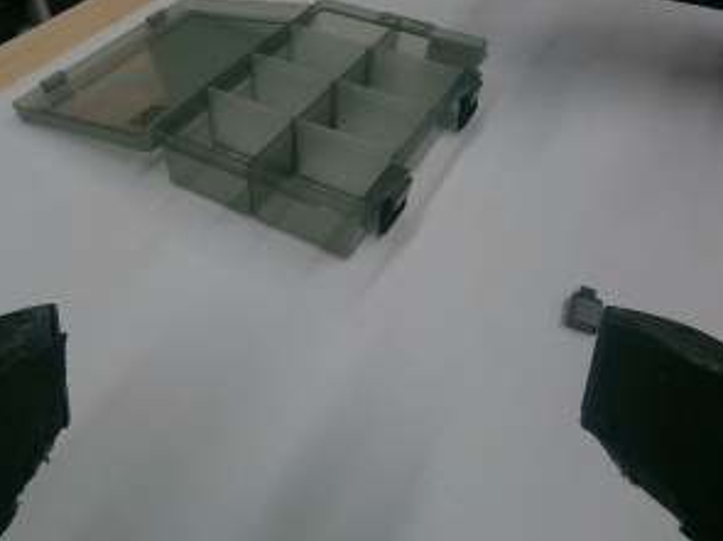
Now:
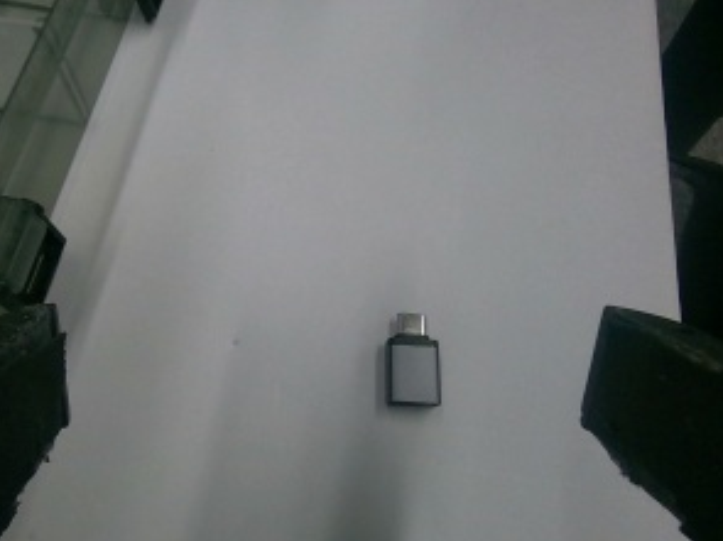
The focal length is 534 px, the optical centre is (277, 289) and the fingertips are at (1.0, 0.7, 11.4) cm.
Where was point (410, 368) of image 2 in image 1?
[584, 309]
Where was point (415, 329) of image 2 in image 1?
[590, 294]
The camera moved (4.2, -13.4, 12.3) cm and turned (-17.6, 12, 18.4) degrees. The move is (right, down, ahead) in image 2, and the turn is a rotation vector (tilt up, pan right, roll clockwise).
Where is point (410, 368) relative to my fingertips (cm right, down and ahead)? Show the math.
In image 1: (584, 309)
Lens distortion: small
Without the rotation = (584, 309) rotated by (17.6, -12, -18.4) degrees = (429, 70)
Disparity in y = 70 − 368 = -298 px
Pixels from centre = 70 − 289 = -219 px
Depth = (focal length × move down − pixels from centre × move ahead) ÷ disparity = (534 × (-13.4) − (-219) × 12.3) ÷ (-298) = (-7155.6 − (-2693.7)) ÷ (-298) = -4461.9 ÷ (-298) = 15.0 cm
Right of the camera = (x − centre x) × depth ÷ focal length = (410 − 277) × 15.0 ÷ 534 = 3.7 cm
Down from the camera = (y − centre y) × depth ÷ focal length = (368 − 289) × 15.0 ÷ 534 = 2.2 cm
Offset = (right, down, depth) − fingertips = (3.7, 2.2, 15.0) − (1.0, 0.7, 11.4) = (2.7, 1.5, 3.6) cm
Between the fingers? no
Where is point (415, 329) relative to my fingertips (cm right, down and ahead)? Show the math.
In image 1: (590, 294)
Lens distortion: small
Without the rotation = (590, 294) rotated by (17.6, -12, -18.4) degrees = (432, 53)
Disparity in y = 53 − 329 = -276 px
Pixels from centre = 53 − 289 = -236 px
Depth = (focal length × move down − pixels from centre × move ahead) ÷ disparity = (534 × (-13.4) − (-236) × 12.3) ÷ (-276) = (-7155.6 − (-2902.8)) ÷ (-276) = -4252.8 ÷ (-276) = 15.4 cm
Right of the camera = (x − centre x) × depth ÷ focal length = (415 − 277) × 15.4 ÷ 534 = 4.0 cm
Down from the camera = (y − centre y) × depth ÷ focal length = (329 − 289) × 15.4 ÷ 534 = 1.2 cm
Offset = (right, down, depth) − fingertips = (4.0, 1.2, 15.4) − (1.0, 0.7, 11.4) = (3.0, 0.5, 4.0) cm
Between the fingers? no
